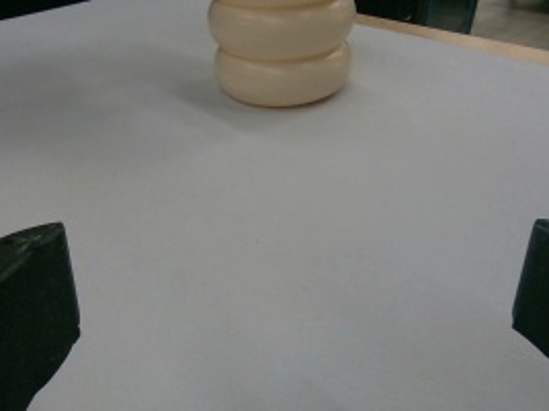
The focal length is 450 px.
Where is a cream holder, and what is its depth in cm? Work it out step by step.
Position in the image: (283, 56)
Edge pixels: (218, 53), (349, 53)
Size in the image = 349 - 218 = 131 px
True size ≈ 9.2 cm
Distance from the camera = focal length × true size / size in the image = 450 × 9.2 / 131 = 31.6 cm
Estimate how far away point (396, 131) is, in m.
0.283
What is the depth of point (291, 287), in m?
0.185
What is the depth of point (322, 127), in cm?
29.3
